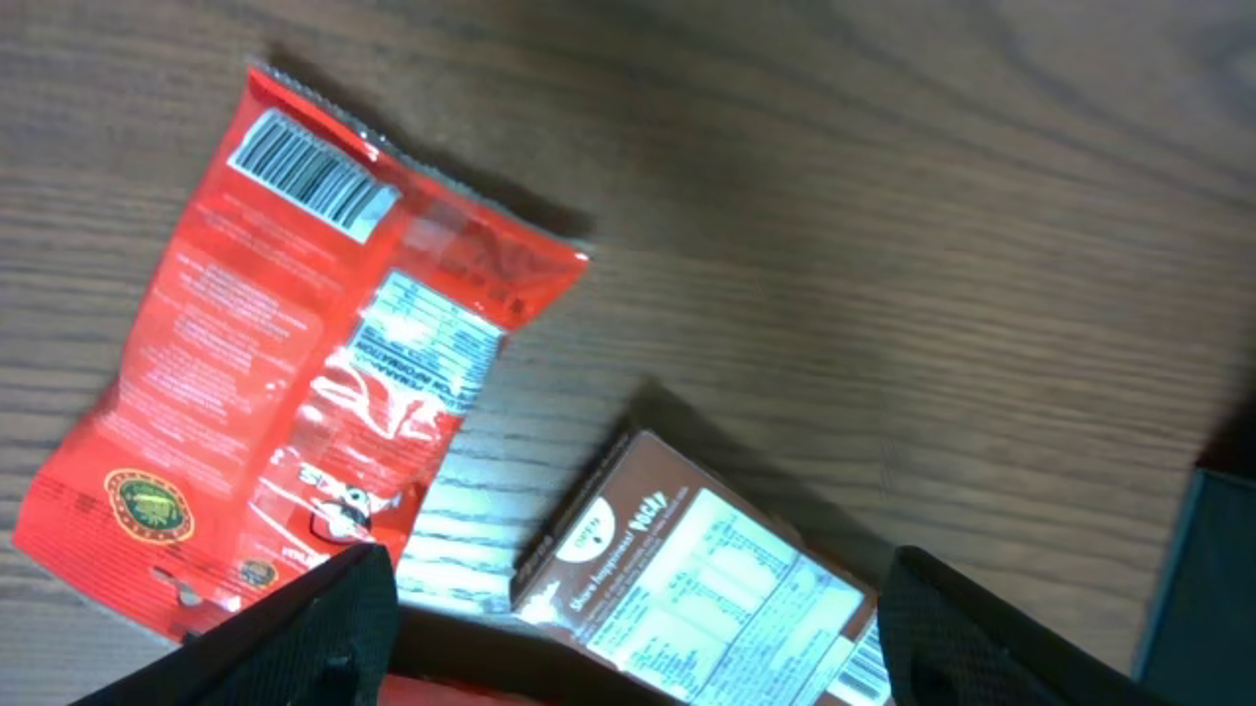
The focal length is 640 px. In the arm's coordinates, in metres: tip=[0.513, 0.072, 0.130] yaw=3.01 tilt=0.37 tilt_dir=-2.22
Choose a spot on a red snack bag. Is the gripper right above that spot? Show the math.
Red snack bag: pixel (346, 287)
Going straight down, the gripper lands at: (558, 395)
Error right in the image ≈ -0.063 m
Error up in the image ≈ 0.039 m
Image right, in the arm's axes = (cos(yaw), sin(yaw)) = (cos(3.01), sin(3.01)) = (-0.991, 0.131)
Image up, in the arm's axes = (-sin(yaw), cos(yaw)) = (-0.131, -0.991)
Move = error right × image right + error up × image up = -0.063 × (-0.991, 0.131) + 0.039 × (-0.131, -0.991) = (0.057, -0.047) m
New position = tip + move = (0.513, 0.072) + (0.057, -0.047) = (0.570, 0.025) m
Distance to move = √(0.057² + (-0.047)²) = 0.074 m
Lined up (within 0.02 m)? 0.074 ≥ 0.02, so no
